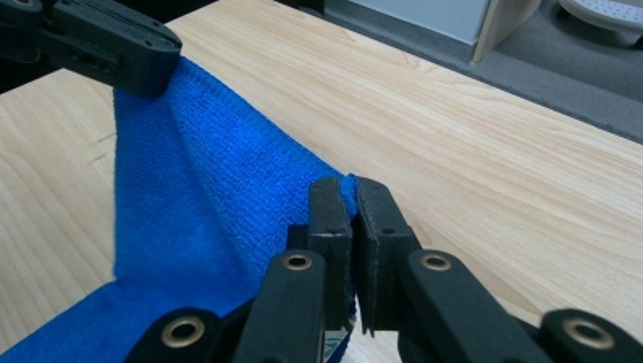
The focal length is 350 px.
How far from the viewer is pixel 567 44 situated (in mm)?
1471

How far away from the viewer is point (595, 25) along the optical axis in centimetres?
144.4

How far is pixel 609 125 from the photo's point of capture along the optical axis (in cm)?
115.8

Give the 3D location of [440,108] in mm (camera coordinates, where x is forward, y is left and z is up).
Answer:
(320, -107, 66)

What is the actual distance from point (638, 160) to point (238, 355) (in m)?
0.345

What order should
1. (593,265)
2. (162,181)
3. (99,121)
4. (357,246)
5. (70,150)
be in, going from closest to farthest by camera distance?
(357,246), (162,181), (593,265), (70,150), (99,121)

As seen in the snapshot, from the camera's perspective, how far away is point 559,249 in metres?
0.227

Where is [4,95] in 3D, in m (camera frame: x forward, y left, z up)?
(0.351, 0.326, 0.088)

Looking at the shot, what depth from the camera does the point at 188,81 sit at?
137mm

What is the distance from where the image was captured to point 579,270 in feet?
0.714

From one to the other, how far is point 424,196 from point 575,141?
144mm

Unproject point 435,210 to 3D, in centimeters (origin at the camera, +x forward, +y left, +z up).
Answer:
(24.8, -8.0, -2.0)

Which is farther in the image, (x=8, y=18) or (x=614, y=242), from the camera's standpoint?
(x=614, y=242)

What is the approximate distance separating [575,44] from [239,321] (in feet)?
6.119

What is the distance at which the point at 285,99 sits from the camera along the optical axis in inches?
13.17

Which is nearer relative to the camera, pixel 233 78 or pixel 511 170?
pixel 511 170

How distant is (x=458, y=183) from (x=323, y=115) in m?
0.129

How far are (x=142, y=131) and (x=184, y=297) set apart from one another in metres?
0.092

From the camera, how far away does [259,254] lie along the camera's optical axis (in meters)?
0.098

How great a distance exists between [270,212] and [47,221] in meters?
0.239

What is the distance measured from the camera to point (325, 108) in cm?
32.4

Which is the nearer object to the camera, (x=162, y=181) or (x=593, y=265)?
(x=162, y=181)

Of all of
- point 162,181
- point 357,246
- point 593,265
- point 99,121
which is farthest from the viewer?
point 99,121
